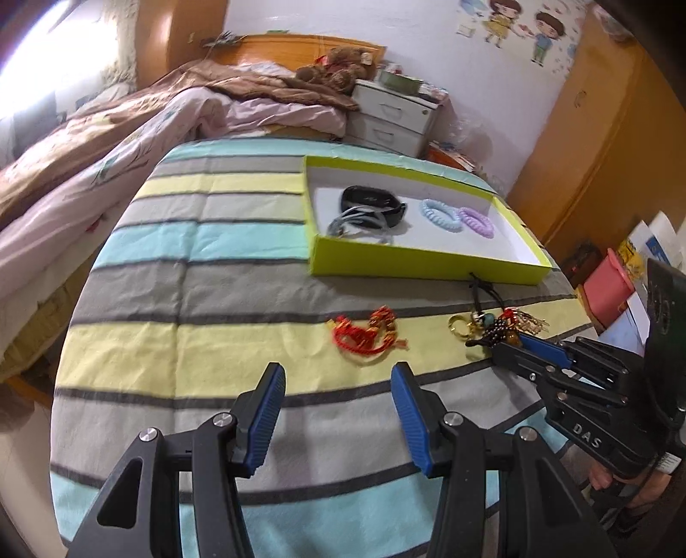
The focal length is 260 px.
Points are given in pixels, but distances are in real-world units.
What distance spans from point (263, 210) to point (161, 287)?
0.393ft

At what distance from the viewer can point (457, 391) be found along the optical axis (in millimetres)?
157

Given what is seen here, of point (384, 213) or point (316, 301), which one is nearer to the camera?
point (316, 301)

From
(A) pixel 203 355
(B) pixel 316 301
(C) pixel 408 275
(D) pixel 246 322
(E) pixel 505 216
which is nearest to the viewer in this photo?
(A) pixel 203 355

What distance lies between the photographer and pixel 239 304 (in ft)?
0.526

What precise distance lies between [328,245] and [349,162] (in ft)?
0.516

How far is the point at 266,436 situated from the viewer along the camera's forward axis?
0.268ft

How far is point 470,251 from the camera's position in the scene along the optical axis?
26.0cm

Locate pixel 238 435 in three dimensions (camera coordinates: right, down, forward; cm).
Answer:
(-3.2, 4.3, 7.1)

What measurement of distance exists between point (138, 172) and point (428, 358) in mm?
594

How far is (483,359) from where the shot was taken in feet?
0.583

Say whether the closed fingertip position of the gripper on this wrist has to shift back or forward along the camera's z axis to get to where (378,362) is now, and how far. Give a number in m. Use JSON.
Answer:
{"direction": "forward", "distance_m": 0.028}

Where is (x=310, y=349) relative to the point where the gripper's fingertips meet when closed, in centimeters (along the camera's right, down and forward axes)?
(-1.7, -0.6, 2.3)

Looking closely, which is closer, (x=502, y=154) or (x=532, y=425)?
(x=532, y=425)

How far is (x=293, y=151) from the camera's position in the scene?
1.060 ft

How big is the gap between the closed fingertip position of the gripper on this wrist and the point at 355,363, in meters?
0.026

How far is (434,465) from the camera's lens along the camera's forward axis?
63 millimetres

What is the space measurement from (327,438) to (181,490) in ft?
0.274

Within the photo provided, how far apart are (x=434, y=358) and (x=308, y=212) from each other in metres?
0.138

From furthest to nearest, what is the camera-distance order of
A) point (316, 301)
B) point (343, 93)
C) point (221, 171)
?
point (343, 93), point (221, 171), point (316, 301)

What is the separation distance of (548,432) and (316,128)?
114.9cm

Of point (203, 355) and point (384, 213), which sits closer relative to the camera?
point (203, 355)

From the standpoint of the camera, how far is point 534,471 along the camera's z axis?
4.7 cm

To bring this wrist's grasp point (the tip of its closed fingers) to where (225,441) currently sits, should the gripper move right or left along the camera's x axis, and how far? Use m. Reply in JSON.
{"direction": "left", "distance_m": 0.035}

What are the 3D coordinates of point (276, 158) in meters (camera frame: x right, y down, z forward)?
(-0.084, -0.187, 0.304)

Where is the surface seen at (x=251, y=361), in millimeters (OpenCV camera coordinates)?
(-50, 34, 140)

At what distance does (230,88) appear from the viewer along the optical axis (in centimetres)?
62.8
